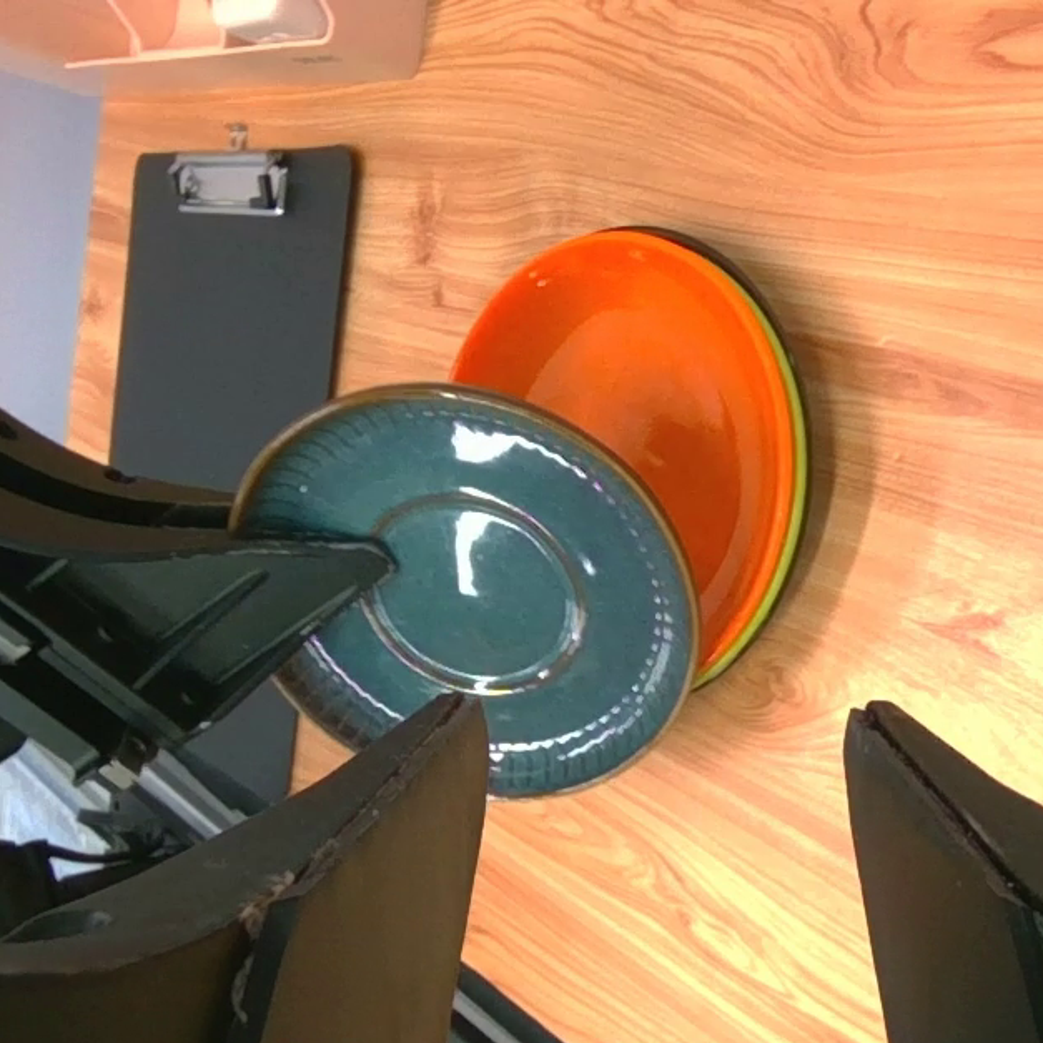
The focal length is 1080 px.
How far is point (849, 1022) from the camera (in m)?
0.328
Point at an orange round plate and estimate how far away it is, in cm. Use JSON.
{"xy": [619, 338], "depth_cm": 35.9}
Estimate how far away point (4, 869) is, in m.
0.474
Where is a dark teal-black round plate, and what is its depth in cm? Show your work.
Pixel: (531, 612)
Edges: (239, 507), (695, 664)
Size in pixels = √((695 - 239)² + (664 - 507)²) = 482 px
Real size ≈ 13.8 cm
Distance from the camera = focal length × real size / size in pixels = 1080 × 13.8 / 482 = 30.9 cm
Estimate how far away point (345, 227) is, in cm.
47.3
